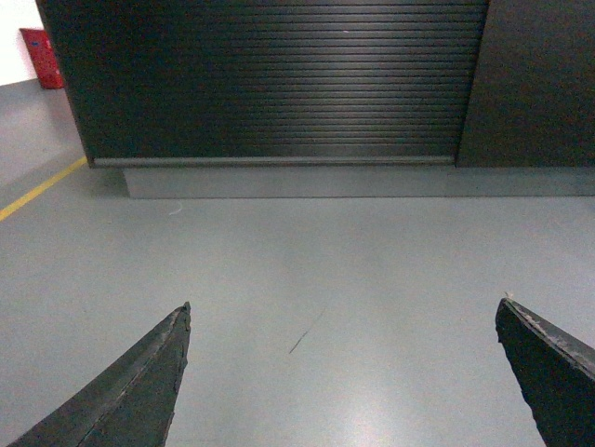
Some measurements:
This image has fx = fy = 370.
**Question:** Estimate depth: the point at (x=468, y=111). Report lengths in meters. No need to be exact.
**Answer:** 1.23

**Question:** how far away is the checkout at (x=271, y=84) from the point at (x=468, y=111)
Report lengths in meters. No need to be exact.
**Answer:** 0.66

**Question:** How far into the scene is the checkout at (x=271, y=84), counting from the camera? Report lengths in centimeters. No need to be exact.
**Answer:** 125

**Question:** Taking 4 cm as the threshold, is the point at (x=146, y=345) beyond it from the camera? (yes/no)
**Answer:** Yes.

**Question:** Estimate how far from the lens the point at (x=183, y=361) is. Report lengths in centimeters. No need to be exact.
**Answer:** 10

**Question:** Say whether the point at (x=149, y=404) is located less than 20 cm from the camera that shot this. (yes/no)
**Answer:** Yes.

